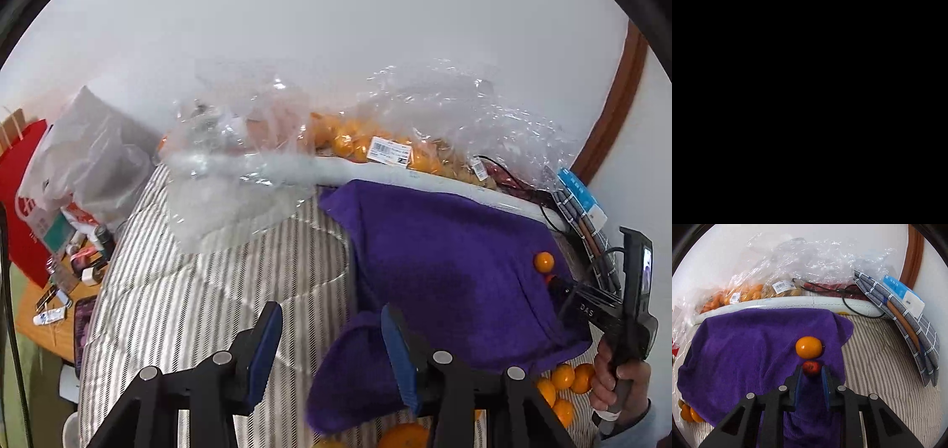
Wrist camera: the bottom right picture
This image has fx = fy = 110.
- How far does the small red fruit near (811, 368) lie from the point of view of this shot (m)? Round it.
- 0.13 metres.
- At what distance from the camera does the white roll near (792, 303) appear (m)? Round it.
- 0.20 metres.
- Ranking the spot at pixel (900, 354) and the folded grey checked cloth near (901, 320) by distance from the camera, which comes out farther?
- The spot at pixel (900, 354).
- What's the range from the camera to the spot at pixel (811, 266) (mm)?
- 240 millimetres.
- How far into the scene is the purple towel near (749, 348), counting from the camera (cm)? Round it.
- 16 centimetres.
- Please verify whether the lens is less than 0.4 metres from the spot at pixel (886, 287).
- Yes.
